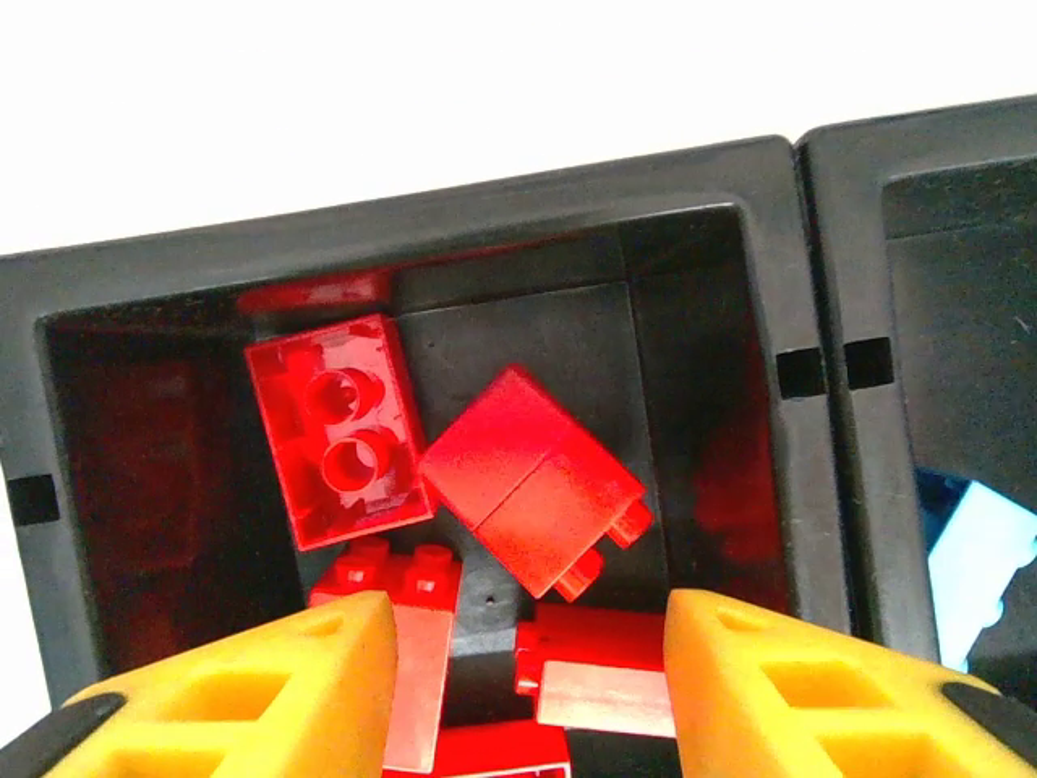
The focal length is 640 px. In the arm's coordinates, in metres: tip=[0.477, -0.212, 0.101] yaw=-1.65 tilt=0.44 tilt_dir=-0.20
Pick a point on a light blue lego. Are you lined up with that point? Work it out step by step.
Light blue lego: at (989, 538)
Where the gripper would land: (518, 550)
Error right in the image ≈ 0.103 m
Error up in the image ≈ -0.001 m
Image right, in the arm's axes = (cos(yaw), sin(yaw)) = (cos(-1.65), sin(-1.65)) = (-0.079, -0.997)
Image up, in the arm's axes = (-sin(yaw), cos(yaw)) = (0.997, -0.079)
Move = error right * image right + error up * image up = 0.103 * (-0.079, -0.997) + (-0.001) * (0.997, -0.079) = (-0.009, -0.103) m
New position = tip + move = (0.477, -0.212) + (-0.009, -0.103) = (0.468, -0.315) m
Distance to move = sqrt((-0.009)^2 + (-0.103)^2) = 0.103 m
Lined up (within 0.02 m)? 0.103 >= 0.02, so no
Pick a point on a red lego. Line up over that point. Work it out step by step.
Red lego: at (527, 478)
Where the gripper would land: (518, 550)
Error right in the image ≈ 0.002 m
Error up in the image ≈ 0.015 m
Image right, in the arm's axes = (cos(yaw), sin(yaw)) = (cos(-1.65), sin(-1.65)) = (-0.079, -0.997)
Image up, in the arm's axes = (-sin(yaw), cos(yaw)) = (0.997, -0.079)
Move = error right * image right + error up * image up = 0.002 * (-0.079, -0.997) + 0.015 * (0.997, -0.079) = (0.015, -0.003) m
New position = tip + move = (0.477, -0.212) + (0.015, -0.003) = (0.492, -0.215) m
Distance to move = sqrt(0.015^2 + (-0.003)^2) = 0.015 m
Lined up before the move (within 0.02 m)? 0.015 < 0.02, so yes
